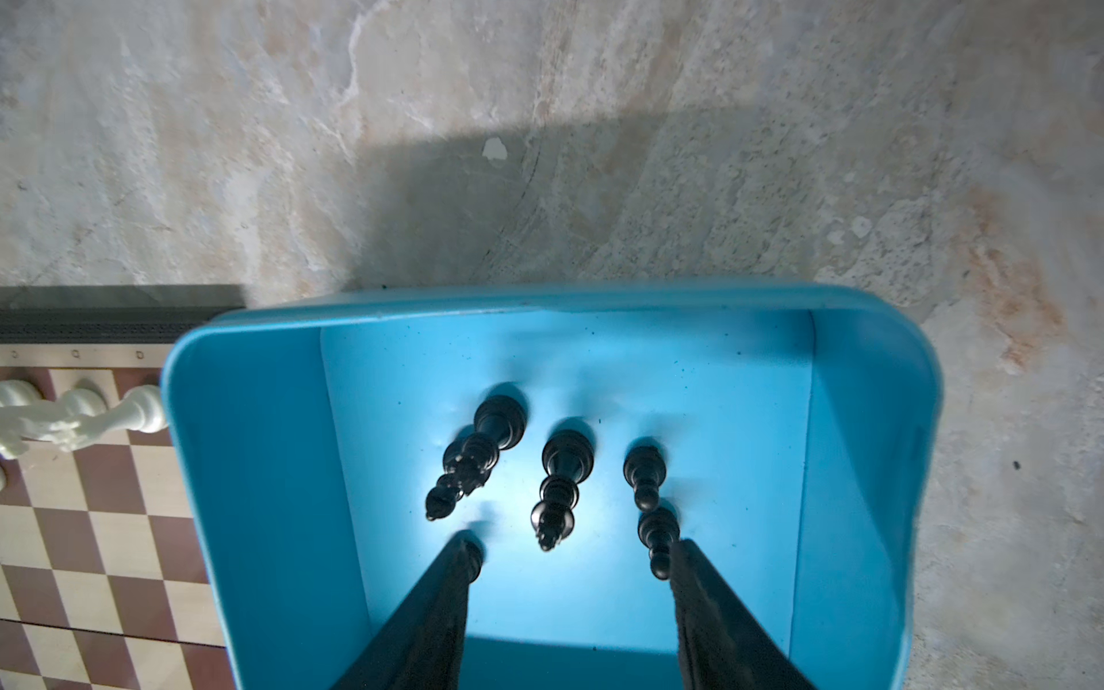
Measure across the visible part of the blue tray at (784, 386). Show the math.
Physical size ≈ 17.9 cm
Edge pixels: (188, 485), (922, 485)
Size in the image = 922 - 188 = 734 px
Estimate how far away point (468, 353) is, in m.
0.15
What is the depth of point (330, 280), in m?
0.15
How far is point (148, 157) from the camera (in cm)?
15.2
